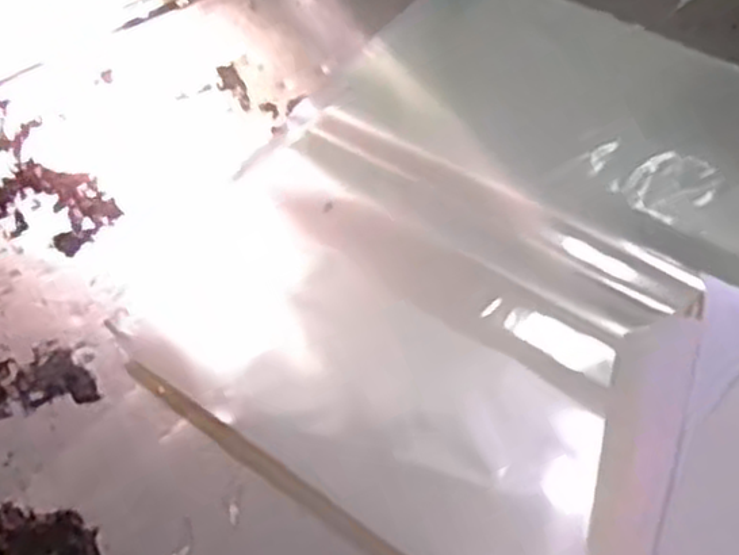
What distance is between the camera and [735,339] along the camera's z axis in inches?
12.11

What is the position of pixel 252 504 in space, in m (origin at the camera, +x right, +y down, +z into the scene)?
(-0.089, 0.171, 0.736)

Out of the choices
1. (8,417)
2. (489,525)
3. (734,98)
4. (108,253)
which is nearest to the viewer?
(489,525)

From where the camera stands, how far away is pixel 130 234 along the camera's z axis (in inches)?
35.15

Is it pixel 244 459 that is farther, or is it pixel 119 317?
pixel 119 317

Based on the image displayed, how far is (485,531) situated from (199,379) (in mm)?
255

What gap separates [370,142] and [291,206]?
0.329 feet

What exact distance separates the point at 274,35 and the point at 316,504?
1.725ft

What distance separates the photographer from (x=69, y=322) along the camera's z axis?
2.728 ft

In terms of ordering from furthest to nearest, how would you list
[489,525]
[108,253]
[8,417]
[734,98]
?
1. [734,98]
2. [108,253]
3. [8,417]
4. [489,525]

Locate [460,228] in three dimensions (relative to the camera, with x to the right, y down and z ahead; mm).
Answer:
(78, -43, 820)

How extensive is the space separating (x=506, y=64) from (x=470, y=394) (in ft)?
1.552

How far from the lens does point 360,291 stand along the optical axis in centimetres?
78.6

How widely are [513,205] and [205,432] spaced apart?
0.330 m

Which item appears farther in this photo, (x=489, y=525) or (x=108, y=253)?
(x=108, y=253)

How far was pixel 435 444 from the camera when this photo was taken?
2.411ft

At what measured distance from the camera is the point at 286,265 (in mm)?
868

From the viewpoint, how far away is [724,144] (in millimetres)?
995

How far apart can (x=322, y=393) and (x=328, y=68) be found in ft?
1.287

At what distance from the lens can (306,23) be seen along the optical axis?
3.370 ft

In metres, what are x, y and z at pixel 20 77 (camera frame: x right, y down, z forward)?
(-0.378, -0.216, 1.014)

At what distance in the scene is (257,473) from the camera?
741 mm
